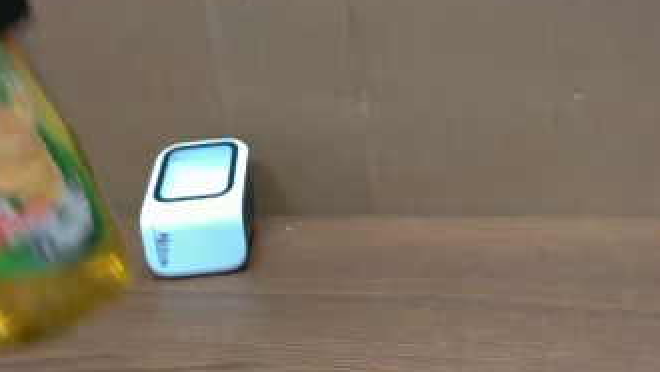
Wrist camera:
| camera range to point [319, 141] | 649 mm |
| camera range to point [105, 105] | 709 mm |
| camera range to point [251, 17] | 624 mm |
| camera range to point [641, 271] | 489 mm |
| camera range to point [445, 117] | 603 mm |
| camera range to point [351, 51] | 607 mm |
